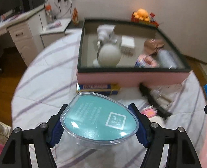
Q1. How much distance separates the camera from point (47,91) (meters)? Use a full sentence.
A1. The range from the camera to point (47,91) is 0.181 m.

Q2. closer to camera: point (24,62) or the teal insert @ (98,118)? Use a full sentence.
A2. From the camera's viewpoint, the closer of point (24,62) and the teal insert @ (98,118) is the teal insert @ (98,118).

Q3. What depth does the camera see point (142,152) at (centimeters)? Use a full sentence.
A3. The distance from the camera to point (142,152) is 13.2 cm.

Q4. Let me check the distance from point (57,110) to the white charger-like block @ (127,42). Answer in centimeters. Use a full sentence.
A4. Between point (57,110) and the white charger-like block @ (127,42), the distance is 24.2 cm.

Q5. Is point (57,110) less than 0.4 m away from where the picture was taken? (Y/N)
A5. Y.

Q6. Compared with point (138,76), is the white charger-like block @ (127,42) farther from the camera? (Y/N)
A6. Y.

